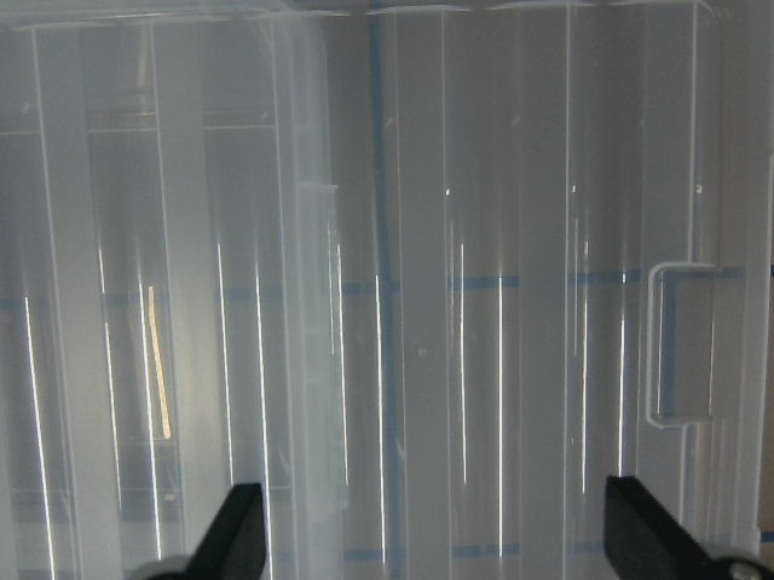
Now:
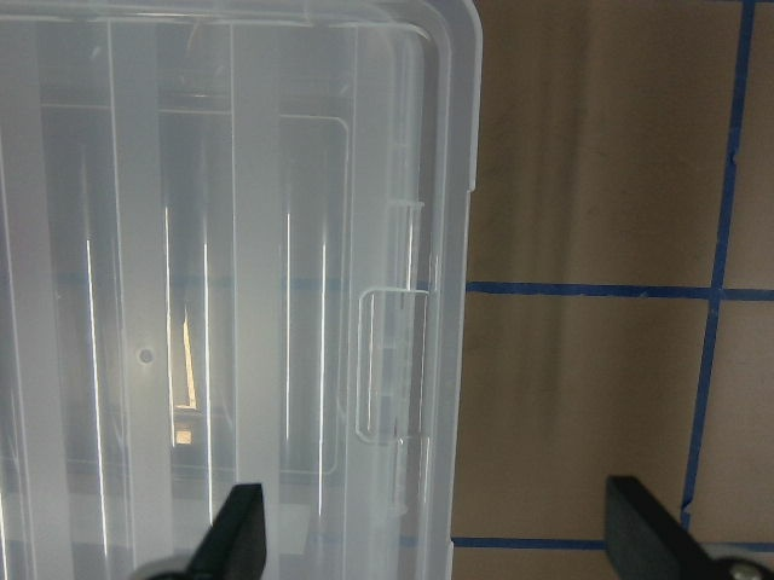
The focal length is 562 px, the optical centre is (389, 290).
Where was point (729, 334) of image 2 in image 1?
[684, 318]
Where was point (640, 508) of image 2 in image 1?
on the gripper
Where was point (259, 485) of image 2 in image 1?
on the gripper
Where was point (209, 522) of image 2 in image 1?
[159, 545]
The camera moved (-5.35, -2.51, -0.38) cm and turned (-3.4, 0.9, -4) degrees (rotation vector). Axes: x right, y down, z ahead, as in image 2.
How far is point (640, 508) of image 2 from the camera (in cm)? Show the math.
Same point in image 1: it moves with the camera, so can't triangulate
Depth ≈ 12.6 cm
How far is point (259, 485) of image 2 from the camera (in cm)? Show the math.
Same point in image 1: it moves with the camera, so can't triangulate
Depth ≈ 14.4 cm
